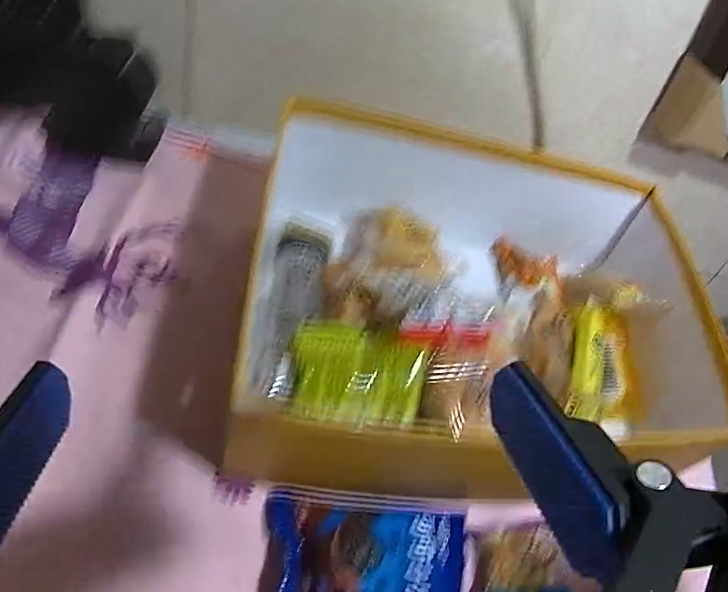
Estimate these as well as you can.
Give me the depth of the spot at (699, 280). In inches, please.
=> 13.4 inches.
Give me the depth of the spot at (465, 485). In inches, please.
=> 11.1 inches.
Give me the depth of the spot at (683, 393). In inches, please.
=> 13.2 inches.
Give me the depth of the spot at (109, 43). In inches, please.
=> 13.1 inches.
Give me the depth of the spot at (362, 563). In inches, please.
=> 10.3 inches.
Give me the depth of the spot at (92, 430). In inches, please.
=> 11.1 inches.
